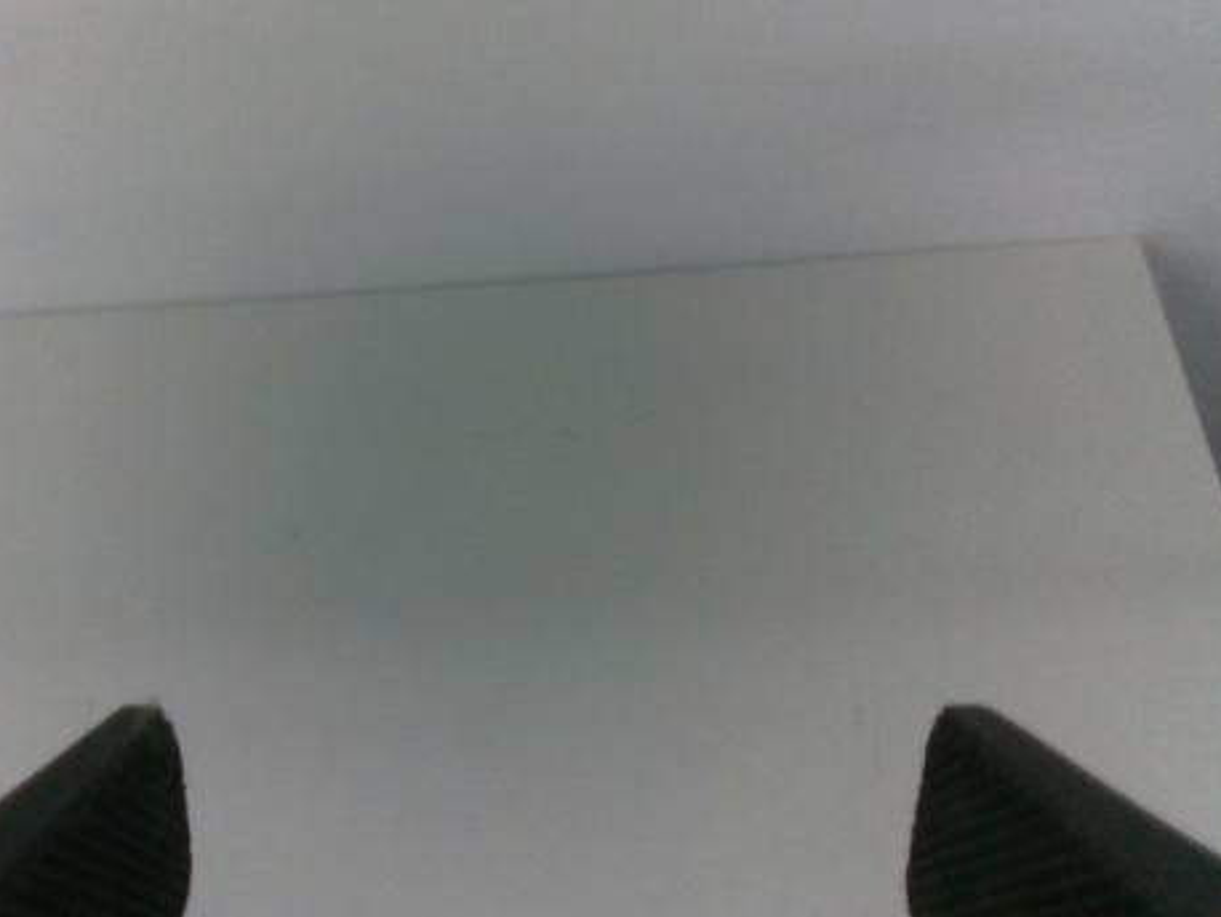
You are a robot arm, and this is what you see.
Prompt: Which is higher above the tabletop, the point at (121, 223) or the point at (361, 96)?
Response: point at (361, 96)

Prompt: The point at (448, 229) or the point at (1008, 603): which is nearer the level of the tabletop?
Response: point at (1008, 603)

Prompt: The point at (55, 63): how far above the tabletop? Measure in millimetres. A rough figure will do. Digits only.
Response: 163

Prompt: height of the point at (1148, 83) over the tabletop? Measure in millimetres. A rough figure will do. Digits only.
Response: 96

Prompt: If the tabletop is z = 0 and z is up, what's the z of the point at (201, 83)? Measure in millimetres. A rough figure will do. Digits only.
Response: 146

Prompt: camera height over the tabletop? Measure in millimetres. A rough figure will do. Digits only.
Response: 433

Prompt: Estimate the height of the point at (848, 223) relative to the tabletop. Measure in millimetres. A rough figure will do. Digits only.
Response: 31

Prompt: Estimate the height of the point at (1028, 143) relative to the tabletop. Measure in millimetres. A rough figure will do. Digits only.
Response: 69

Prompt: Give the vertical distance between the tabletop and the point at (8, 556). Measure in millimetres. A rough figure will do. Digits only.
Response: 0

